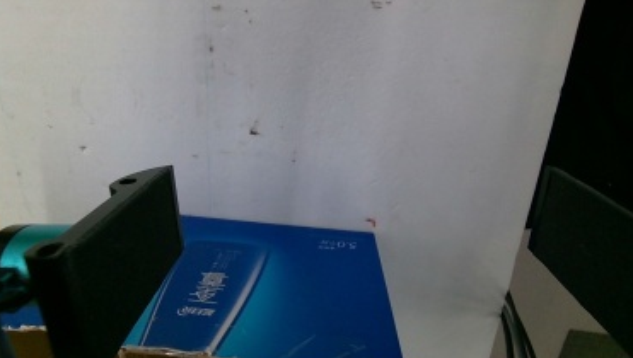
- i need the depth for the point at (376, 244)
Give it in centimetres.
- 32.9 centimeters
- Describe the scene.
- A blue printed box with white lettering sits at the bottom of the view, against a pale, marked surface. Two black gripper fingers reach in from the left and right sides. Part of a teal, rounded object shows at the left edge, and the upper right corner is very dark.
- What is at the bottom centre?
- It is a blue cardboard box with white printing.
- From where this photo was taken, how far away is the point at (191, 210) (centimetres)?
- 34.7 centimeters
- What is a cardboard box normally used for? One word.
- Storage
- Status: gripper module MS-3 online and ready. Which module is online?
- Module MS-3
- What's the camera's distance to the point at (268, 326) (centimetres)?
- 22.2 centimeters
